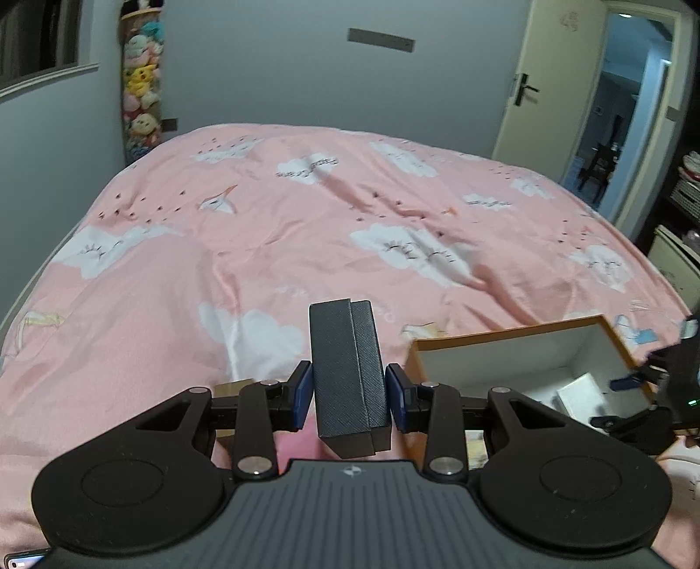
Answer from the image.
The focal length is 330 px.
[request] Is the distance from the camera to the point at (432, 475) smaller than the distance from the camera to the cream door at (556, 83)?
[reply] Yes
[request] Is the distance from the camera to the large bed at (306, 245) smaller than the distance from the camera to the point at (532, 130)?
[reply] Yes
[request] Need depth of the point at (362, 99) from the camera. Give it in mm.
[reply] Around 1807 mm
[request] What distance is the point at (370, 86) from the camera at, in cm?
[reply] Around 175.7 cm
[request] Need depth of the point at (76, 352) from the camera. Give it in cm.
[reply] Around 21.3 cm
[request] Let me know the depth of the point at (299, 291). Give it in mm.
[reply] Around 445 mm
